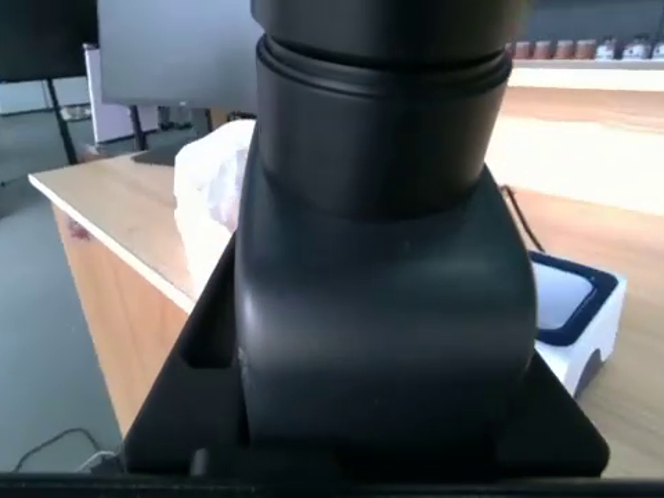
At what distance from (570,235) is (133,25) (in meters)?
0.982

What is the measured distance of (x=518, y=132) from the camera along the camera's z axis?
0.689 m

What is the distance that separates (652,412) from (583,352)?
0.276 feet

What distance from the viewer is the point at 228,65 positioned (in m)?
0.907

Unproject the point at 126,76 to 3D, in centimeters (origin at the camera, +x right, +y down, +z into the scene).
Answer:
(-48.8, -41.0, 103.9)

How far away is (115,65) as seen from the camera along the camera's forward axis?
3.418ft

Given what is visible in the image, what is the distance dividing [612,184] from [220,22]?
75.5 cm

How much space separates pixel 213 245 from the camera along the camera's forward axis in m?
0.422

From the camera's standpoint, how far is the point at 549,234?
56.3cm

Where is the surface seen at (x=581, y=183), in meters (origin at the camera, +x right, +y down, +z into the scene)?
(0.348, -0.092, 0.647)

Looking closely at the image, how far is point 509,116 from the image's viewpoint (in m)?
0.689

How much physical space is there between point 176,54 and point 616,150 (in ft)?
2.787

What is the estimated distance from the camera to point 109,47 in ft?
3.363

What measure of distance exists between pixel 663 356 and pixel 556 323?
0.141m

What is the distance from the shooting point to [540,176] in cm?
68.7

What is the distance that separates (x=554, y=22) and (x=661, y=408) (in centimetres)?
205.2

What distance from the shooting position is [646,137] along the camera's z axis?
22.61 inches

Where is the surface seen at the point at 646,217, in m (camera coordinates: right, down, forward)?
(0.397, -0.040, 0.590)
